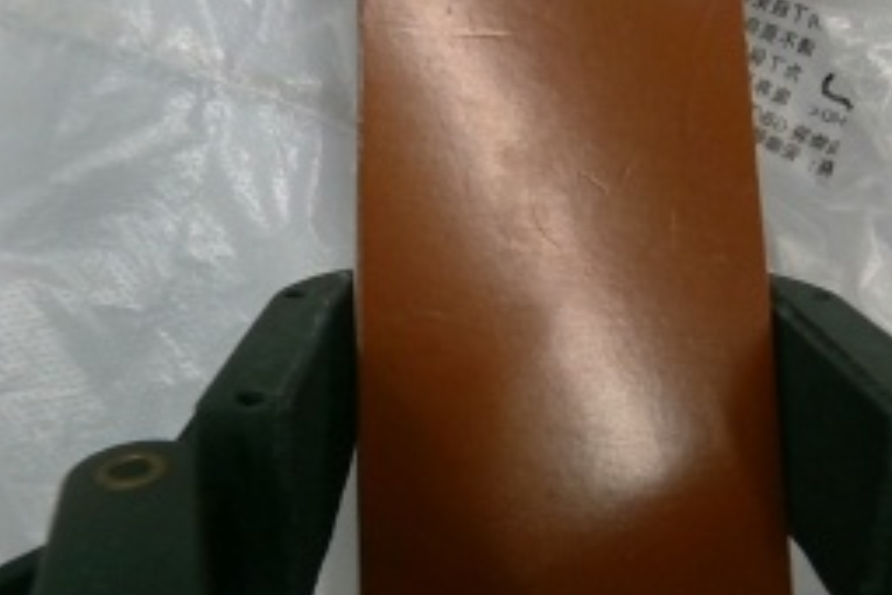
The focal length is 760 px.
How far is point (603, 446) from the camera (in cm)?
8.7
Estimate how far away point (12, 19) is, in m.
0.132
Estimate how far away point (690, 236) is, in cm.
9.1
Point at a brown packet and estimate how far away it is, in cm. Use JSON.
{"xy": [564, 299], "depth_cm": 8.9}
